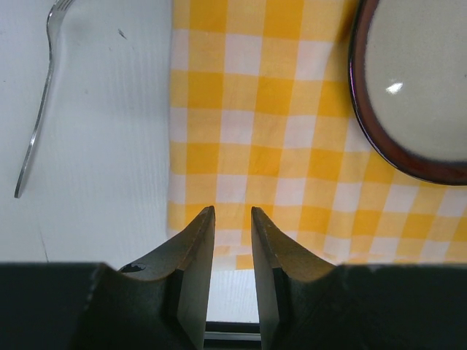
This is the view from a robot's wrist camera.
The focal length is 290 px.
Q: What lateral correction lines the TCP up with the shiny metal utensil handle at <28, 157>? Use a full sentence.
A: To line the gripper up with the shiny metal utensil handle at <28, 157>, it needs to move 16.3 centimetres to the left.
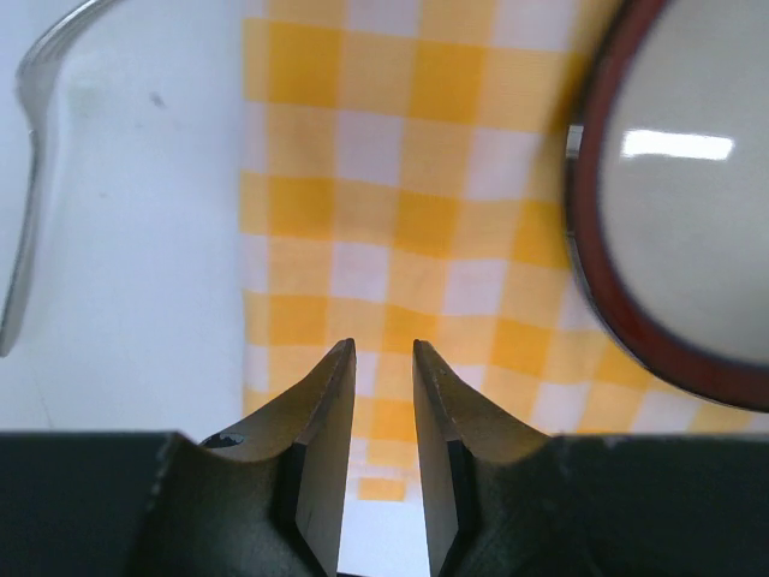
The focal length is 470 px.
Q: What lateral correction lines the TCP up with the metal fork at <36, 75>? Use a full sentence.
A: To line the gripper up with the metal fork at <36, 75>, it needs to move 13.3 centimetres to the left.
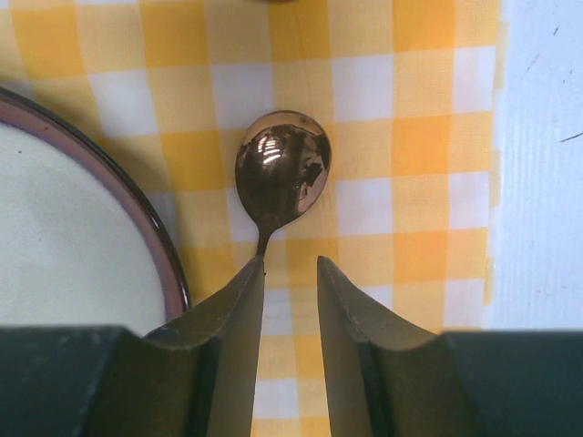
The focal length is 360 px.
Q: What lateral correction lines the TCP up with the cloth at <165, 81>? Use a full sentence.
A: To line the gripper up with the cloth at <165, 81>, it needs to move 5.1 centimetres to the left.
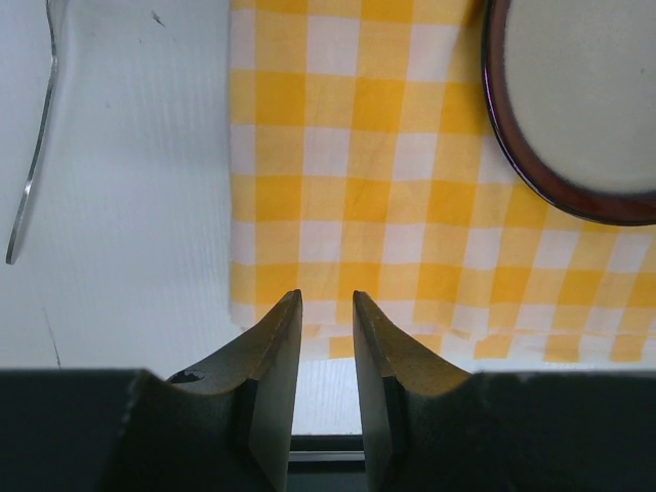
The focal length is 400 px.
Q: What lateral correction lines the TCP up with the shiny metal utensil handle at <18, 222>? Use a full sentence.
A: To line the gripper up with the shiny metal utensil handle at <18, 222>, it needs to move 17.1 centimetres to the left.
